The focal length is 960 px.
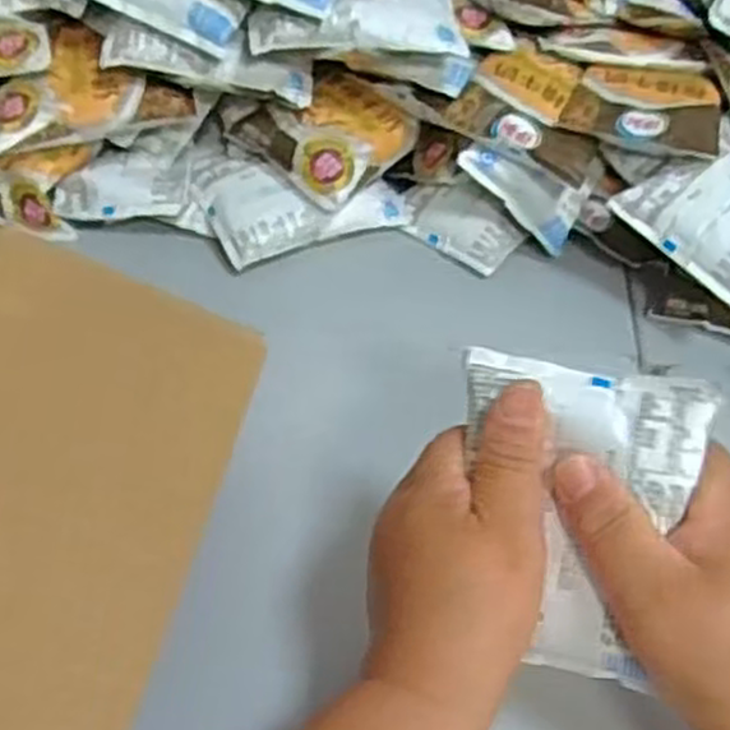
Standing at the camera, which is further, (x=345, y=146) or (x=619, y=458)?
(x=345, y=146)

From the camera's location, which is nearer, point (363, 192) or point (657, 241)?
point (657, 241)

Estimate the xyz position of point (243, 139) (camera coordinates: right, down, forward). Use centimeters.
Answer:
(-7.8, -14.5, 66.2)

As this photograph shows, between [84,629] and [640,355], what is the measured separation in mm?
375

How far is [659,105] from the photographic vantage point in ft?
2.005

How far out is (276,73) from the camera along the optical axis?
62.9cm

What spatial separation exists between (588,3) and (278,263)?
26.1 centimetres

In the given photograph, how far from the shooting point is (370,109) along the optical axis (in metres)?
0.662

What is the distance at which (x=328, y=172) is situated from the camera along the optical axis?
637mm

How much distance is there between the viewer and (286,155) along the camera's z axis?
0.645 meters

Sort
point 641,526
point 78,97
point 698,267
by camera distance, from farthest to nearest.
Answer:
point 78,97, point 698,267, point 641,526

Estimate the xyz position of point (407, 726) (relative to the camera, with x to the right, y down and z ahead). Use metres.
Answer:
(0.014, 0.124, 0.318)

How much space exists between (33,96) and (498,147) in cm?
28.3

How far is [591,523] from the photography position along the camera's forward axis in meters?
0.335

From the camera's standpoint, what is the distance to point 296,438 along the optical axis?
0.521 m

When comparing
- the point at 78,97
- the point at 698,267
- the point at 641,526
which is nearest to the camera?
the point at 641,526

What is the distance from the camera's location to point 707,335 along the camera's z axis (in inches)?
23.52

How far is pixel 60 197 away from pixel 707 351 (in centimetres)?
42.8

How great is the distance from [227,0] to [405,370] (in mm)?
242

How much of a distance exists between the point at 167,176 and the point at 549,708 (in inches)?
16.79

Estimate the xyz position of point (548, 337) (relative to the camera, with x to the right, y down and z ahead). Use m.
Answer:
(0.115, -0.017, 0.602)

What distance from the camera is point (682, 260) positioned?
0.569 meters

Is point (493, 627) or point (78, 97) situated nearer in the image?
point (493, 627)
